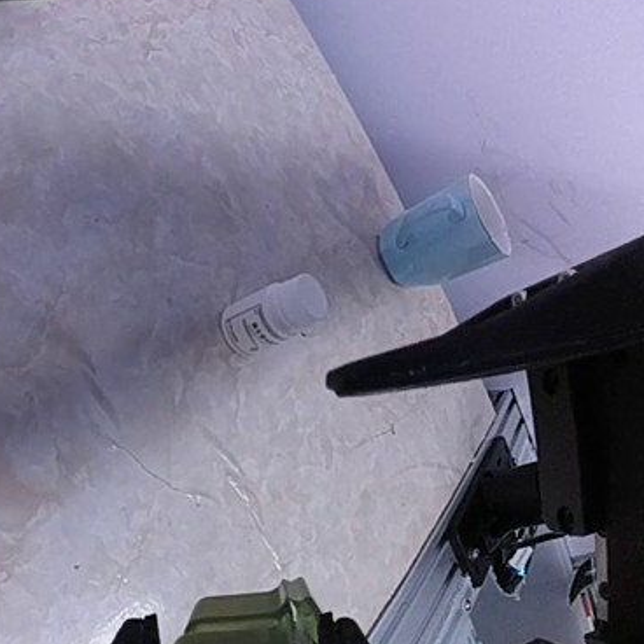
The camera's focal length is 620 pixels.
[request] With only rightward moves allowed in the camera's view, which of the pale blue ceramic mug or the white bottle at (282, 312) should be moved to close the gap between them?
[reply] the white bottle
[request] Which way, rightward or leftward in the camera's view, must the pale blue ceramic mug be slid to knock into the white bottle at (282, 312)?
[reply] leftward
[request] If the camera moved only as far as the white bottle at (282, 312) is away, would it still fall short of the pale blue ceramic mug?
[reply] yes
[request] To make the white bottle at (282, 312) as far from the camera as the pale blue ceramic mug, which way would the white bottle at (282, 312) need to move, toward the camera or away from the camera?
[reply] away from the camera
